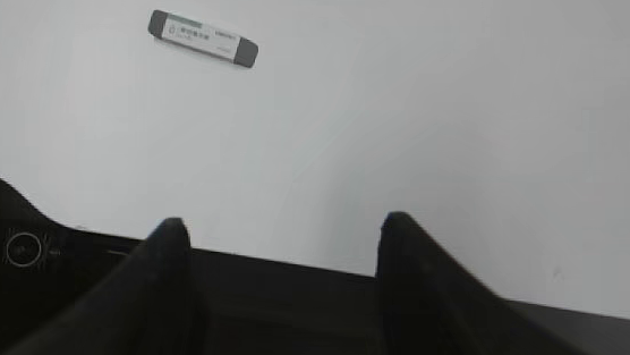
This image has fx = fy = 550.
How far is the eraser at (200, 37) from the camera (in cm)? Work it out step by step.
Actual span ≈ 6.3 cm
Endpoints: (150, 21), (256, 56)
Apparent span = √((256 - 150)² + (56 - 21)²) = 112 px
Depth = focal length × actual span / apparent span = 550 × 6.3 / 112 = 30.9 cm
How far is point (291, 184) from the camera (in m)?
0.327
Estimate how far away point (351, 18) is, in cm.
33.8
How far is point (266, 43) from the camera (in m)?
0.331
